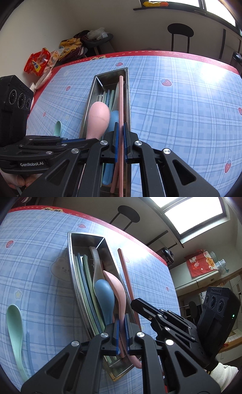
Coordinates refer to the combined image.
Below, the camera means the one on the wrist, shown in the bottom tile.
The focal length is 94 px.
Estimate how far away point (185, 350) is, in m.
0.062
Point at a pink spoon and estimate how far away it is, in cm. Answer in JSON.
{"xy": [117, 289], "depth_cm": 11.5}
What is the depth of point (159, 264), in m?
0.458
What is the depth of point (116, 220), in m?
0.812
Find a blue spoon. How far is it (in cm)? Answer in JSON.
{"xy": [104, 295], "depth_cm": 15.6}
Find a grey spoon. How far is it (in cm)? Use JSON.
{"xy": [95, 261], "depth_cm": 18.1}
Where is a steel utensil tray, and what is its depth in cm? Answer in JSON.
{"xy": [71, 257], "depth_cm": 12.5}
